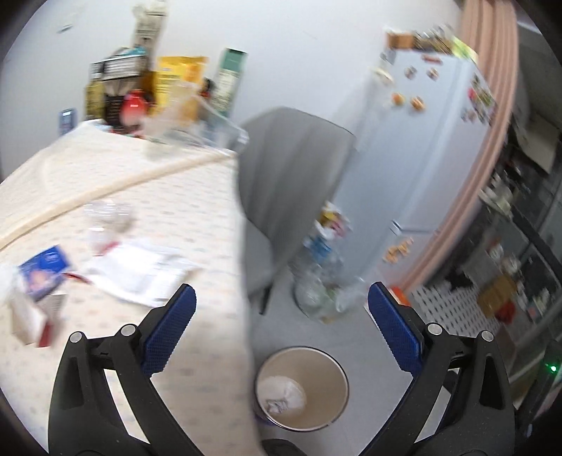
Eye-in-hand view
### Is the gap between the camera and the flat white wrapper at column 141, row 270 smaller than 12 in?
Yes

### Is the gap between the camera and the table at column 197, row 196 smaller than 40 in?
Yes

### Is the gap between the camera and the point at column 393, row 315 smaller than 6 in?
Yes

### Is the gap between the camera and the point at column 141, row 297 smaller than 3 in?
No

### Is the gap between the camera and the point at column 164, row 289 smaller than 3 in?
No

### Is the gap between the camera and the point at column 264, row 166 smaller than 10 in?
No

